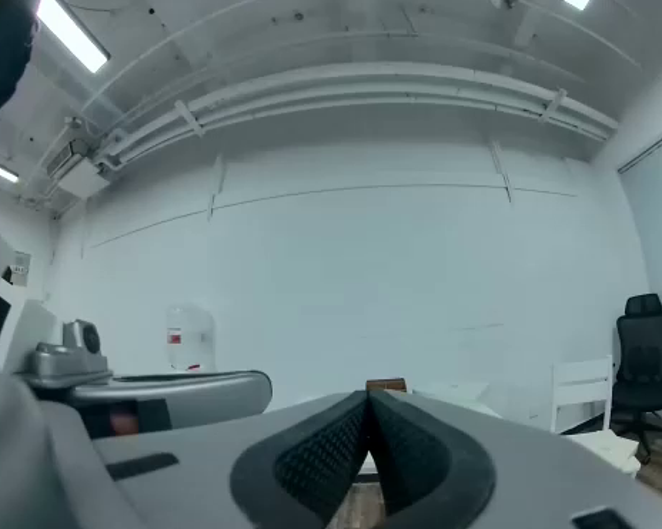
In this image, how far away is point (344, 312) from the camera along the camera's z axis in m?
1.384

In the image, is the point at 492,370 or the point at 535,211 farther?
the point at 535,211

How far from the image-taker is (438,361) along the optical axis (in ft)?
3.901

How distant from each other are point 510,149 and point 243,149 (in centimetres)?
246.6

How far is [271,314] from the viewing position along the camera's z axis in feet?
4.845

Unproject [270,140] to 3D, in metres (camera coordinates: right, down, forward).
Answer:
(-0.580, -1.137, 1.878)

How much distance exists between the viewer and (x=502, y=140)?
4.883 ft

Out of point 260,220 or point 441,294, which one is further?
point 260,220

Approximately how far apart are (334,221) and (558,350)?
1977mm

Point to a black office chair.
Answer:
(645, 345)

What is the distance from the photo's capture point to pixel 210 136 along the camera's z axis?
2076 millimetres

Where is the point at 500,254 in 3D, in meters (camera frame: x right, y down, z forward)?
(1.203, -0.094, 1.266)

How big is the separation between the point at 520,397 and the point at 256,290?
6.765 ft

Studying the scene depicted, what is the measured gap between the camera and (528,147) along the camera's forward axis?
142.6 centimetres

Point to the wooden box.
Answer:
(387, 384)

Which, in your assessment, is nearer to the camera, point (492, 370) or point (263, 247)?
point (492, 370)

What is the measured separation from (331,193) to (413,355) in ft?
4.240

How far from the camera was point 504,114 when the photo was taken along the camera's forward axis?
1556mm

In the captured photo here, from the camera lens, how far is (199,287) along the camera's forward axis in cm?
164.5
